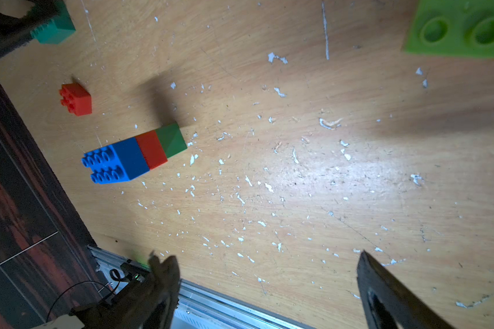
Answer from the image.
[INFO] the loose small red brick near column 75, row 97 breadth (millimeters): 45
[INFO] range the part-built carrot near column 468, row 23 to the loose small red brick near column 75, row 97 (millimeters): 400
